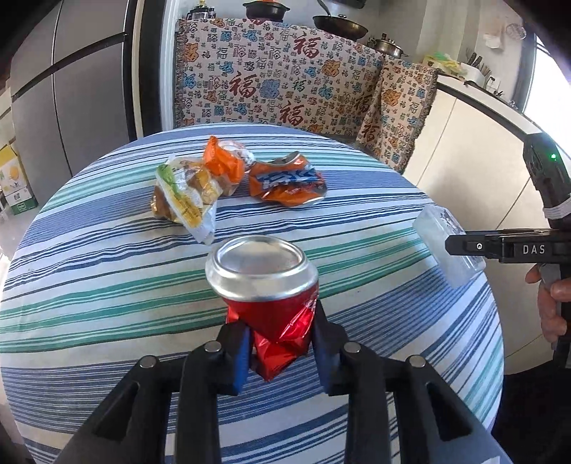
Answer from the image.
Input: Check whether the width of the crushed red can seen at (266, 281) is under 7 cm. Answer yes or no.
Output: Yes
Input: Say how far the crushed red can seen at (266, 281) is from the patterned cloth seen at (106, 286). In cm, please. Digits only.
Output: 14.0
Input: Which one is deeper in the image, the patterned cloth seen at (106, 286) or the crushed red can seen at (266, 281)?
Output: patterned cloth
